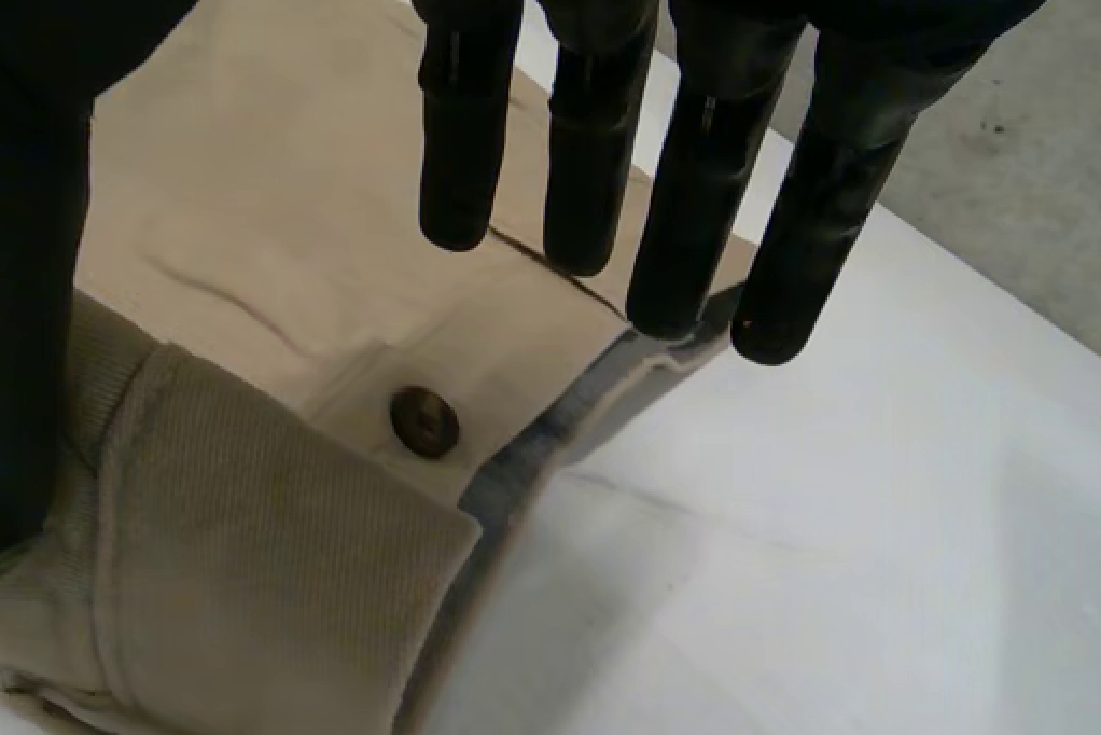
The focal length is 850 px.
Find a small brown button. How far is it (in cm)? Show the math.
Pixel: (425, 423)
Opposite edges: (394, 393), (451, 450)
Span in the image = √((451 − 394)² + (450 − 393)²) = 81 px
Physical span ≈ 2.1 cm
Depth = focal length × physical span / span in the image = 850 × 2.1 / 81 = 22.0 cm
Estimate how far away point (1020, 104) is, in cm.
55.8
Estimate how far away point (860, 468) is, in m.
0.316
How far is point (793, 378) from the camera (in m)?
0.346
